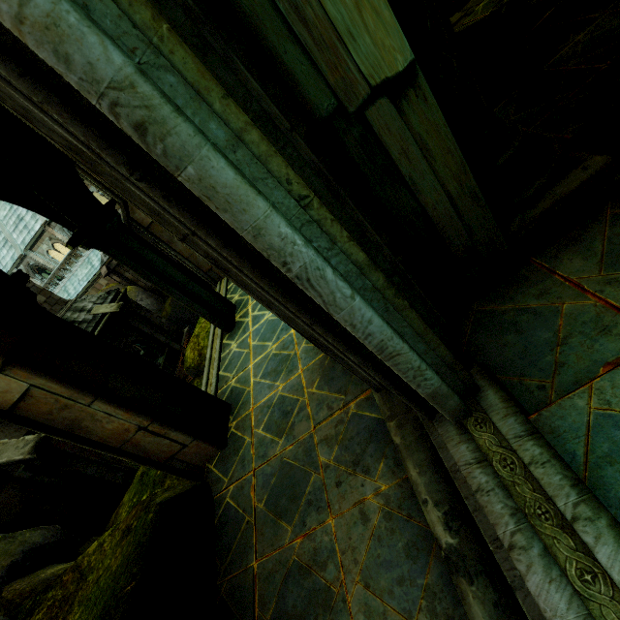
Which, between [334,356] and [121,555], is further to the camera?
[121,555]

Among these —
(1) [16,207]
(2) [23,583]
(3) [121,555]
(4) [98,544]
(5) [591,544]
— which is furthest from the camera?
(1) [16,207]

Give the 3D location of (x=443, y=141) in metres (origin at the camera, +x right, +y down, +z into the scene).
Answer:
(0.79, -0.99, 1.83)

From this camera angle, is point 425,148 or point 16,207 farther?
point 16,207

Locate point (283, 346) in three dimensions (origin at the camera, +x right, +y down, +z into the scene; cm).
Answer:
(-44, 60, 511)

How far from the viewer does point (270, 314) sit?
608cm

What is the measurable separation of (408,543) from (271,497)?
5.49ft

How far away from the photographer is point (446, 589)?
206 cm

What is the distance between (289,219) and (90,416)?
3.98 metres

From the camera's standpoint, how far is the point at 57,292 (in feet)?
95.4

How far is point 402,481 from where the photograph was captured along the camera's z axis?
2.63m

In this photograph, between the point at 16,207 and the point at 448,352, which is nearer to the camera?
the point at 448,352

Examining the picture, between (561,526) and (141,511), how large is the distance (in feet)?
14.3

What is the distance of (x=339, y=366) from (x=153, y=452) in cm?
290

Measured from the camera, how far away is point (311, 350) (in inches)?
179

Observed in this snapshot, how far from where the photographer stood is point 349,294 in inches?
52.0

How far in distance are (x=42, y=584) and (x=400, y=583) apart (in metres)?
6.15

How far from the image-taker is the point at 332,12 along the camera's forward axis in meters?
1.43

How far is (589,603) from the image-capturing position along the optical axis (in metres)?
1.30

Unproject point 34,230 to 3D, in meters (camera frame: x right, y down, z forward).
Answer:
(-24.95, -7.23, 28.06)

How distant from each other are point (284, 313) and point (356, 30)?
1.59m

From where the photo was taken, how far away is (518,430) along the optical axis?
1.79 m

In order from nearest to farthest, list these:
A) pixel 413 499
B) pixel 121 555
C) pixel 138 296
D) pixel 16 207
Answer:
pixel 413 499
pixel 121 555
pixel 138 296
pixel 16 207
